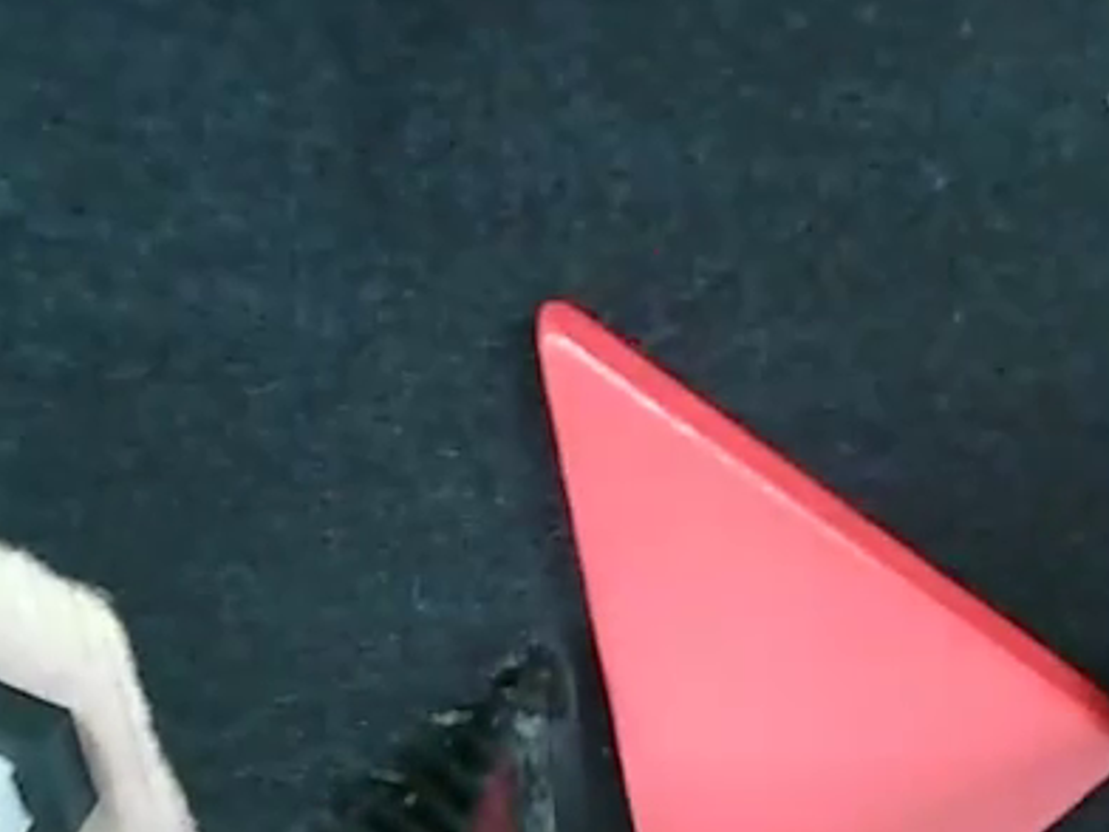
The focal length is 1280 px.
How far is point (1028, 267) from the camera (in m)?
0.109
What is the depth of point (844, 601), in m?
0.120
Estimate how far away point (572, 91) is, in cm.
10.2
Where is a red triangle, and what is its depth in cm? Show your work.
Position in the image: (790, 728)
Opposite edges: (612, 710), (1020, 628)
Apparent span = √((1020 − 612)² + (710 − 628)²) = 416 px
Actual span ≈ 4.0 cm
Distance = focal length × actual span ÷ apparent span = 1280 × 4.0 ÷ 416 = 12.3 cm
